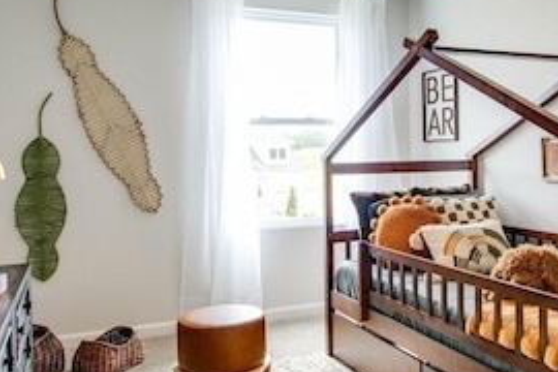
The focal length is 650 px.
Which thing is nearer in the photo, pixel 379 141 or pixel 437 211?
pixel 437 211

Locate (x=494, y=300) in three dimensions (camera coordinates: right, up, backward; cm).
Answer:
(78, -41, -230)

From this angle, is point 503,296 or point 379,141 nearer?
point 503,296

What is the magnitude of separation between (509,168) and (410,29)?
1.58 meters

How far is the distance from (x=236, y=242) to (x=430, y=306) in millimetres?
1911

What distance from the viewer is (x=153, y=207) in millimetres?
4365

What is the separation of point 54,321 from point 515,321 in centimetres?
297

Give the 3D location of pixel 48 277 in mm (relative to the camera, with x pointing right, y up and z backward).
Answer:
(-1362, -543, -4195)

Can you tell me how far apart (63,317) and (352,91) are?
2.39 meters

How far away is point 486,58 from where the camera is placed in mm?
4098

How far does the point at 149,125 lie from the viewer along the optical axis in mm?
4351

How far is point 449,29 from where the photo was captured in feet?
14.5

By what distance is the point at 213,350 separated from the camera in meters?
2.81

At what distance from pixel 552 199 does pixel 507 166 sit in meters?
0.44

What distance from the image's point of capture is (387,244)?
10.8 ft

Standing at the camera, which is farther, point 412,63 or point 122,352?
point 122,352

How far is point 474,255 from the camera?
2.72 metres

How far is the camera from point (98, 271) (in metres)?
4.30

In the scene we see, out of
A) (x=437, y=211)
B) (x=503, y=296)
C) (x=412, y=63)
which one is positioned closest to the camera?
(x=503, y=296)

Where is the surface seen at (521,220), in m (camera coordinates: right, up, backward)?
(1.43, -0.20, -3.70)

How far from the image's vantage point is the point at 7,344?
2.06 m

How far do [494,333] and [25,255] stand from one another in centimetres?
293

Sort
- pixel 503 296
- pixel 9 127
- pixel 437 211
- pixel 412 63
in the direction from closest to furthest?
1. pixel 503 296
2. pixel 412 63
3. pixel 437 211
4. pixel 9 127
